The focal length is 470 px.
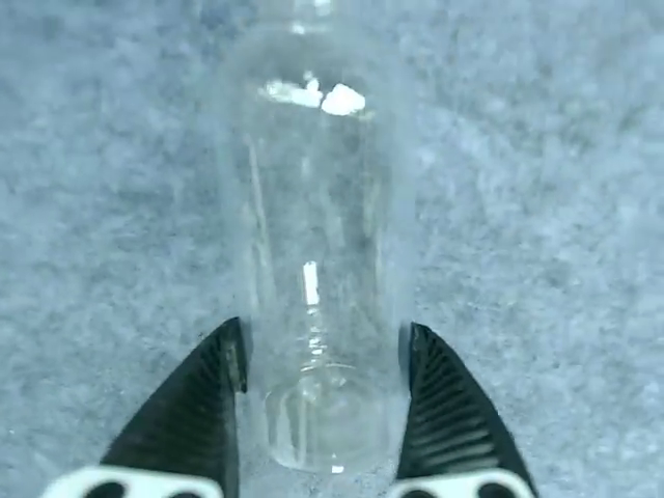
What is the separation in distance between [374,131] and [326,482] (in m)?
0.119

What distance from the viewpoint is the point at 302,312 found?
0.123 m

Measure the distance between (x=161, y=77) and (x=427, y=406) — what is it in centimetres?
9.2

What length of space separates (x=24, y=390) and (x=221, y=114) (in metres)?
0.113

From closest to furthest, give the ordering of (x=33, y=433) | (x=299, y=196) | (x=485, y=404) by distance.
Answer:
(x=485, y=404) < (x=299, y=196) < (x=33, y=433)

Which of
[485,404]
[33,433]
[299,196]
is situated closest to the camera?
[485,404]

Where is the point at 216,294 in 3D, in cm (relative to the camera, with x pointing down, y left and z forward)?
(1.2, 3.6, 13.0)

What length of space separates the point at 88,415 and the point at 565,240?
6.05 inches

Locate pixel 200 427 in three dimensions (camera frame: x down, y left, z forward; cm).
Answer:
(3.4, 2.7, 8.9)

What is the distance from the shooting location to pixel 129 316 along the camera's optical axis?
135 mm

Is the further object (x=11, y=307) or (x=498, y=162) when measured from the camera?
(x=11, y=307)

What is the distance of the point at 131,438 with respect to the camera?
0.266ft

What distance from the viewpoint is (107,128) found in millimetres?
111

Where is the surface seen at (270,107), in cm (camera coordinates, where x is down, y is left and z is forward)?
(-3.3, 1.7, 10.7)

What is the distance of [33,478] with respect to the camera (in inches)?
6.57

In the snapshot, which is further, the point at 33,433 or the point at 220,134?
the point at 33,433

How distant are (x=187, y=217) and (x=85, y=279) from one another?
0.036 metres

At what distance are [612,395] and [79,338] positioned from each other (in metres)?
0.156

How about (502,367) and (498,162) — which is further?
(502,367)

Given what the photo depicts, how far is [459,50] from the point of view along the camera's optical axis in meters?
0.100

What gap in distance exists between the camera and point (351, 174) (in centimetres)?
11.3

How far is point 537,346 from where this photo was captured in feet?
0.426

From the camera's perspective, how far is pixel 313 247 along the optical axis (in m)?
0.122
